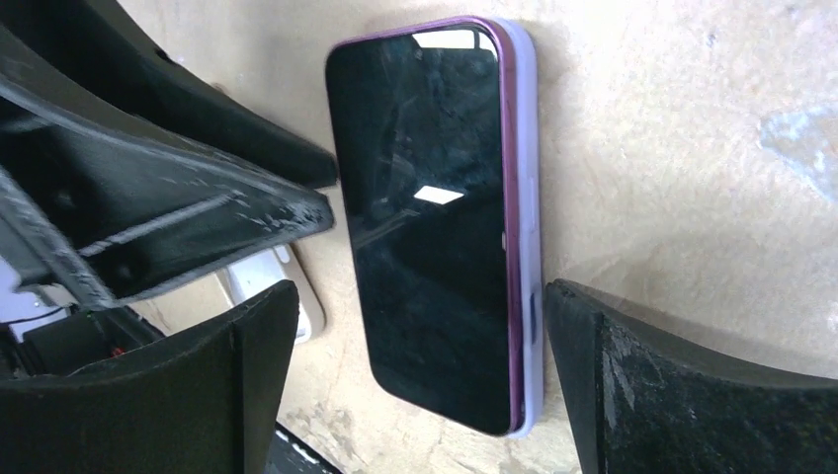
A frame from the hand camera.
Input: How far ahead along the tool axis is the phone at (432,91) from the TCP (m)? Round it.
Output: 0.04 m
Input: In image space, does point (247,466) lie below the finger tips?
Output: yes
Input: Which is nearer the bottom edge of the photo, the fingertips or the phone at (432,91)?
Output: the fingertips
